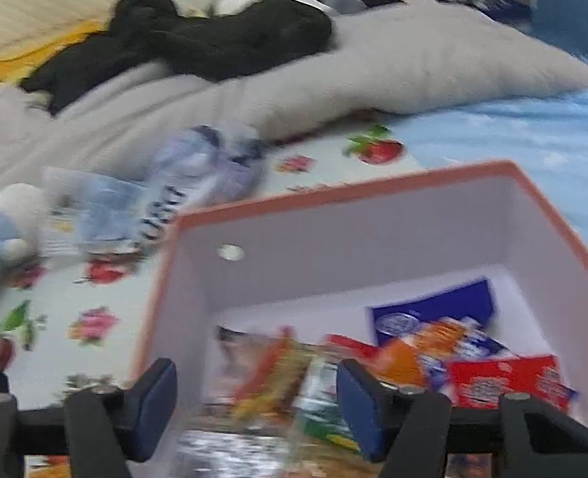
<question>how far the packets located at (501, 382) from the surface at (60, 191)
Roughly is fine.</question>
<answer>Around 58 centimeters</answer>
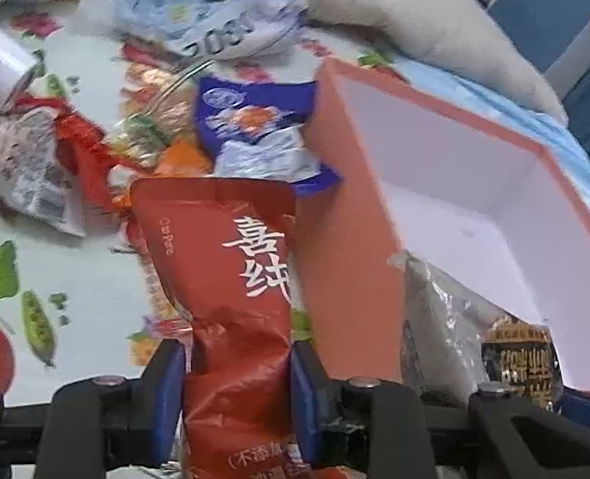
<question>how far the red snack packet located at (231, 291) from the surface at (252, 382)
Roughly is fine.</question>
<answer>Around 3 centimeters</answer>
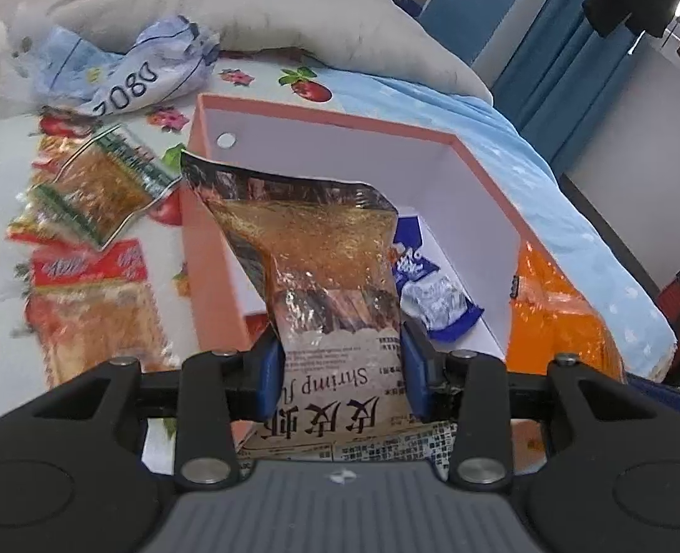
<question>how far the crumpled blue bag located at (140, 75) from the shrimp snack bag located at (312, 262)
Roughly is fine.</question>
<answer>Around 46 centimeters</answer>
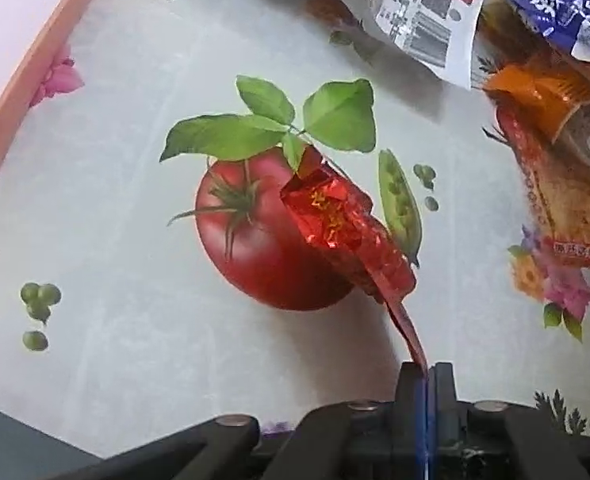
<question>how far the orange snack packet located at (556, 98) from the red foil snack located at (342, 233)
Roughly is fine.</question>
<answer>Around 21 centimeters</answer>
